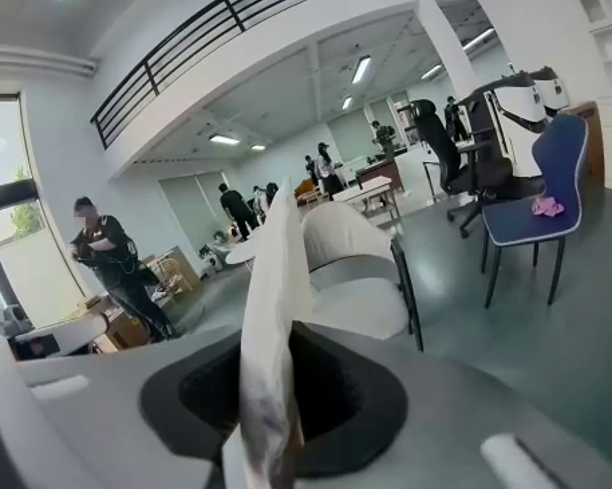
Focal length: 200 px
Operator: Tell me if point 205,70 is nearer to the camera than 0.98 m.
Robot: No.
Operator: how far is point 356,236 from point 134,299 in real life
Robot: 2.08 m.
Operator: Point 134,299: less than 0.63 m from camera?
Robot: No.
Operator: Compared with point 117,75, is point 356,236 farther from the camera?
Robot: No.
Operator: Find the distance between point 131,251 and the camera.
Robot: 1.61 m.
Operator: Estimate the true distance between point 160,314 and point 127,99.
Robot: 3.28 m.
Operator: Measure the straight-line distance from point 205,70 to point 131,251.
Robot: 2.25 m.
